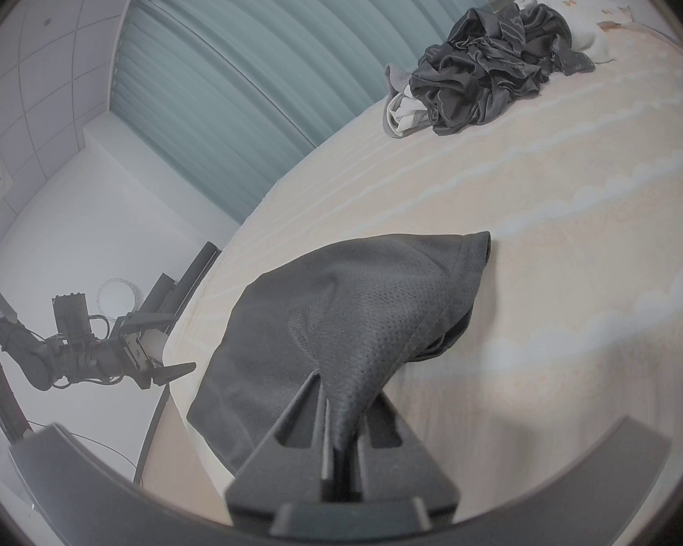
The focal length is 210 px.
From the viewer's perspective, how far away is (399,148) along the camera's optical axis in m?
0.297

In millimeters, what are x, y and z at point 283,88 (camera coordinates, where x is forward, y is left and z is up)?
(1120, 409, 1327)

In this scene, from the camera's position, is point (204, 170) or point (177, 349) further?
point (204, 170)

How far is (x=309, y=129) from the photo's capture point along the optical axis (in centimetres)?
137.0

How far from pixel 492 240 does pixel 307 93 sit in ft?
5.401

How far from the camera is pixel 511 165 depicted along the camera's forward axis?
0.416ft

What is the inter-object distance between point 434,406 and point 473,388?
20mm

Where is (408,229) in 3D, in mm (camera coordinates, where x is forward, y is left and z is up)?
(174, -59, 38)

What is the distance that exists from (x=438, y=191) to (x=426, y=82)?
0.150m

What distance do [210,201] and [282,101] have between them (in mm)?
1660

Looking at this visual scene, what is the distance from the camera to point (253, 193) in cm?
203.4

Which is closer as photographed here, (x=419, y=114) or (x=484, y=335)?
(x=484, y=335)

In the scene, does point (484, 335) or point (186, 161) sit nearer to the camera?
point (484, 335)

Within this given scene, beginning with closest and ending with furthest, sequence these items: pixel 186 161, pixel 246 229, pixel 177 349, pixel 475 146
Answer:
pixel 475 146 < pixel 177 349 < pixel 246 229 < pixel 186 161

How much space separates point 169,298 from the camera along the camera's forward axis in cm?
181.0

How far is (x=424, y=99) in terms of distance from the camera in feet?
0.664

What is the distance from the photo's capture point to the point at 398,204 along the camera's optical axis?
20.6 cm

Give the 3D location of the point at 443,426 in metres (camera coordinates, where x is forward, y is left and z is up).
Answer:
(0.077, -0.047, -0.071)

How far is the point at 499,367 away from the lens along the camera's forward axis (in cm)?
7.6

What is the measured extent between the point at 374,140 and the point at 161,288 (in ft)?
8.266

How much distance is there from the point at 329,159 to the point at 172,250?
100.22 inches

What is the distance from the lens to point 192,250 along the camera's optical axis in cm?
228.5

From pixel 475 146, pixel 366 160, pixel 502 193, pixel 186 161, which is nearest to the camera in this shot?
pixel 502 193
